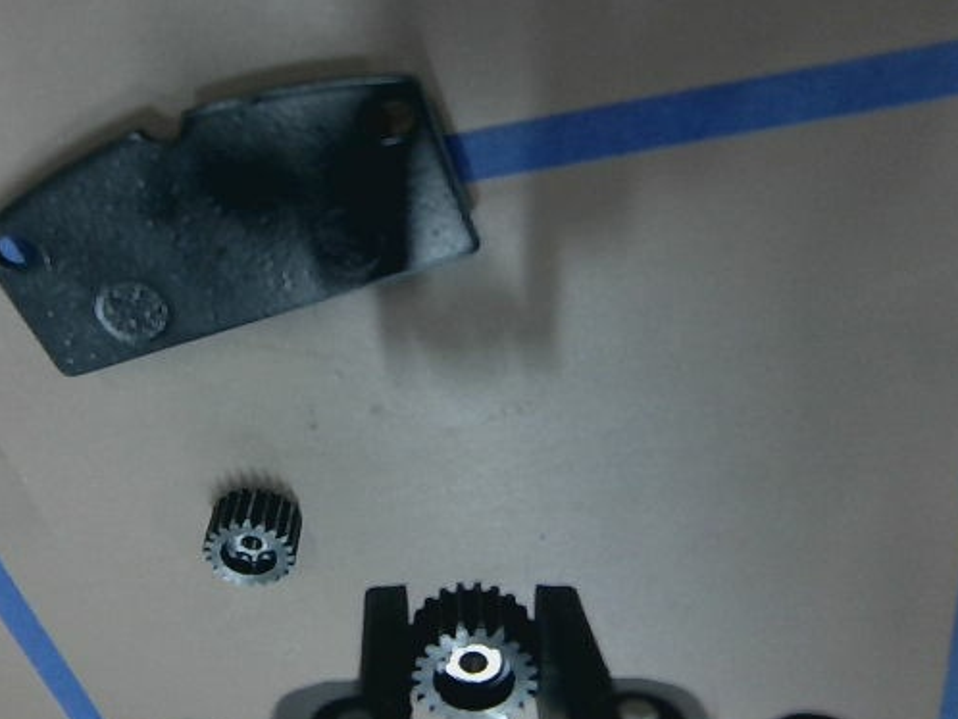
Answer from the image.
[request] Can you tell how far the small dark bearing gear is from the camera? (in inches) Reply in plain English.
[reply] The small dark bearing gear sits about 5.0 inches away.
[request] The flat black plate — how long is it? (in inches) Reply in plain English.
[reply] It measures roughly 3.5 inches.
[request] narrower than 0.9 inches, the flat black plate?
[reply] no
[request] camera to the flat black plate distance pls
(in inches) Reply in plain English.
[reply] I'd estimate 6.3 inches.
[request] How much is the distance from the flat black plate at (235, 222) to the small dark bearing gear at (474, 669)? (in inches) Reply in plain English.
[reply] About 3.4 inches, straight-line.
